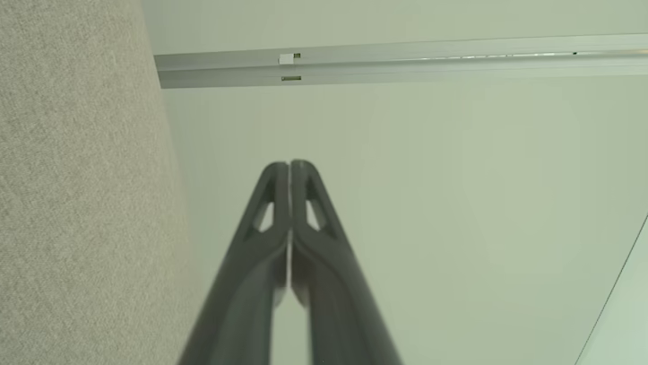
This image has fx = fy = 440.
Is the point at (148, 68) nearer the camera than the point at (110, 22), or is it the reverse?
point at (110, 22)
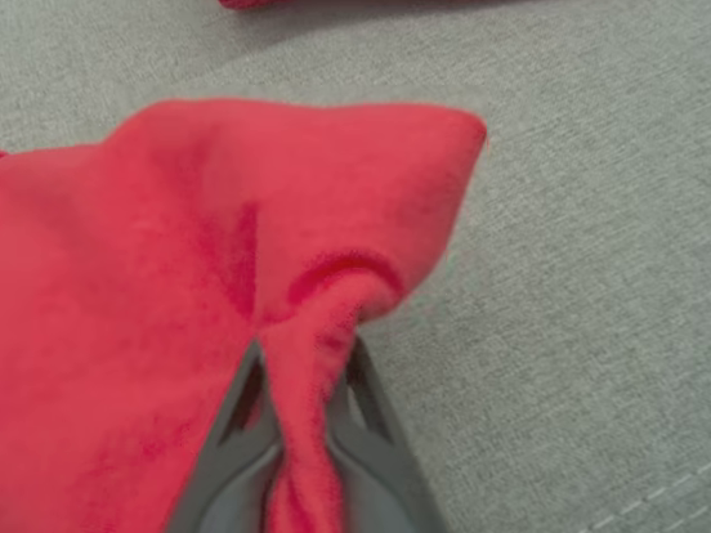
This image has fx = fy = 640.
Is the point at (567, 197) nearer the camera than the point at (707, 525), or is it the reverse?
point at (707, 525)
